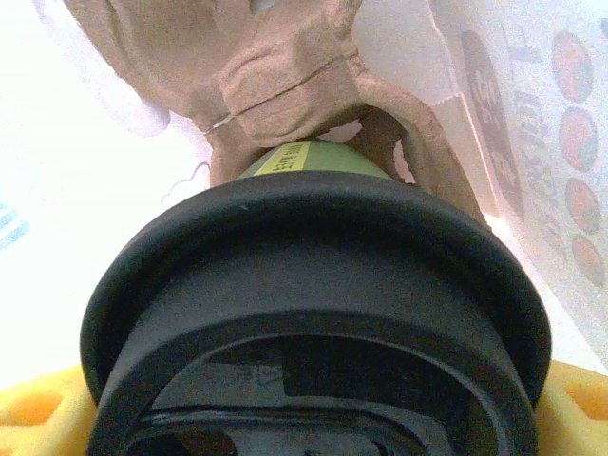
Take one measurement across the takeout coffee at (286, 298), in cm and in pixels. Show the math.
Physical size ≈ 7.7 cm
Edges: (91, 298), (538, 298)
Size in pixels = 538 - 91 = 447 px
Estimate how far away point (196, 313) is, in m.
0.05
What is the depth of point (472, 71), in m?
0.17
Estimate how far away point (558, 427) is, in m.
0.07
